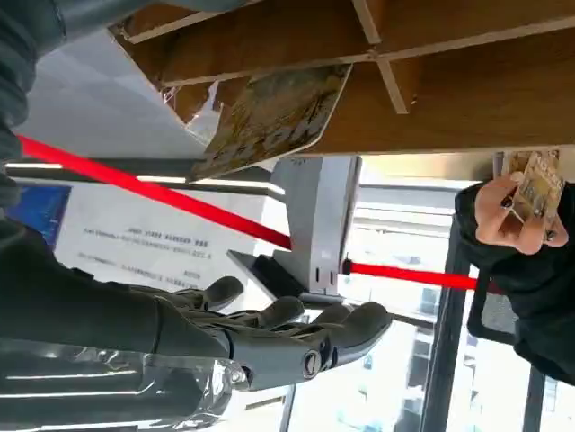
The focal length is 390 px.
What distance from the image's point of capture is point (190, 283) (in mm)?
3786

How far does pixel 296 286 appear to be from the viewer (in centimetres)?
129.6

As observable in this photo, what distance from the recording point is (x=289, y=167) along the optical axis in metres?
1.449

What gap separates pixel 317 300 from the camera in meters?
1.340
